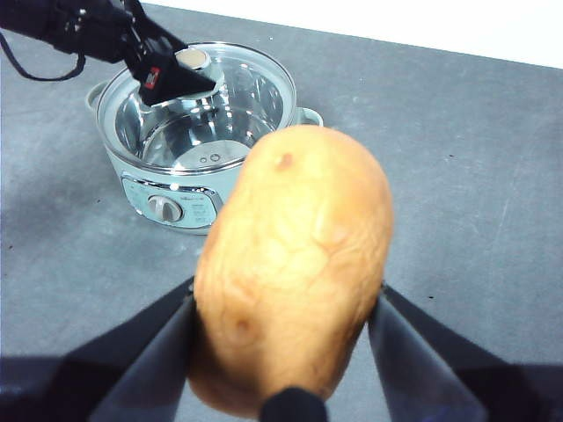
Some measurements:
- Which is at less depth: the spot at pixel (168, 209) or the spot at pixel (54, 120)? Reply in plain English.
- The spot at pixel (168, 209), it seems.
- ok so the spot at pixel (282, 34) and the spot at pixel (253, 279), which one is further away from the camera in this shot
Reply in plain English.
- The spot at pixel (282, 34) sits farther back.
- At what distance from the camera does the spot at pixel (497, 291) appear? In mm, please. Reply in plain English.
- About 475 millimetres from the camera.
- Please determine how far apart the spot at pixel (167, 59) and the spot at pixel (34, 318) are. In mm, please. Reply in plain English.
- About 332 millimetres.
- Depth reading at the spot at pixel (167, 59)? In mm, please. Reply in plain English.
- That's 413 millimetres.
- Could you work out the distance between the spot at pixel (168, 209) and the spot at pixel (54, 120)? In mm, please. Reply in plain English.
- Around 366 millimetres.
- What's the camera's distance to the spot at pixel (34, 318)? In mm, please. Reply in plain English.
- The spot at pixel (34, 318) sits about 460 millimetres away.
